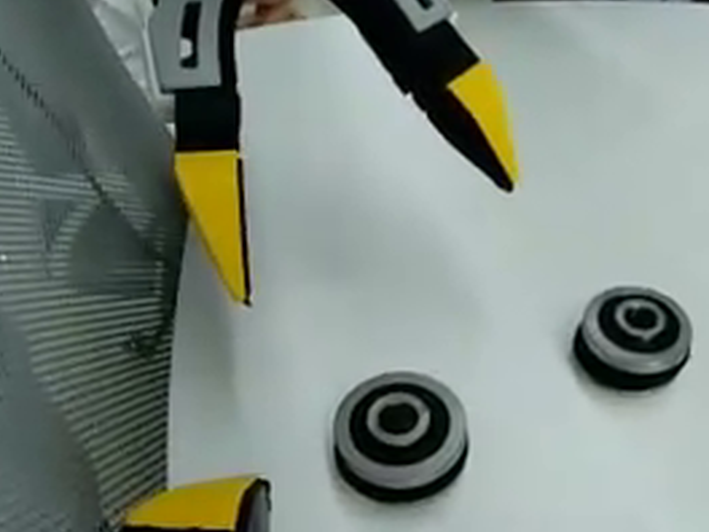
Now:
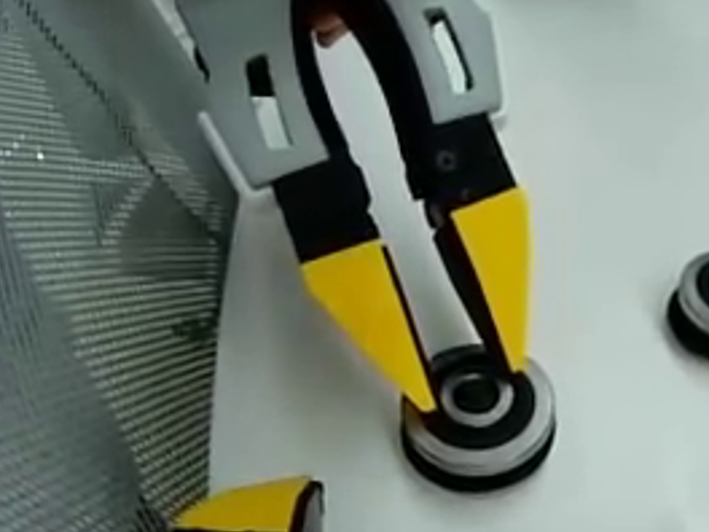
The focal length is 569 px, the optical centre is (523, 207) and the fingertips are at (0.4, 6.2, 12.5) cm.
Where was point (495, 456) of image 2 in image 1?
[414, 471]
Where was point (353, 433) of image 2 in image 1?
[291, 446]
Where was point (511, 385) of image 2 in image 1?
[429, 409]
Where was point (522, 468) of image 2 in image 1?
[438, 483]
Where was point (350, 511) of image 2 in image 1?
[289, 517]
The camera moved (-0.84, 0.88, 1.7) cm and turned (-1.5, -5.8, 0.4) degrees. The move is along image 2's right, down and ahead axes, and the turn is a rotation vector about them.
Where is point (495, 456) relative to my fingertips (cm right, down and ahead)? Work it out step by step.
Same point in image 1: (414, 471)
Lens distortion: too large to triangulate
Depth ≈ 13.2 cm
Right of the camera ≈ -0.7 cm
Down from the camera ≈ 6.2 cm
From the fingertips = (right, down, depth) − fingertips = (-0.7, 6.2, 13.2) − (0.4, 6.2, 12.5) = (-1.1, 0.0, 0.7) cm
If I closed now, would that point be between the fingertips? maybe
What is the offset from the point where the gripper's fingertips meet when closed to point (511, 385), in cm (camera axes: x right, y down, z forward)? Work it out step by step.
Same point in image 1: (429, 409)
Lens distortion: too large to triangulate
Depth ≈ 14.8 cm
Right of the camera ≈ -0.3 cm
Down from the camera ≈ 4.8 cm
From the fingertips = (right, down, depth) − fingertips = (-0.3, 4.8, 14.8) − (0.4, 6.2, 12.5) = (-0.7, -1.4, 2.3) cm
If I closed now, would that point be between the fingertips? no
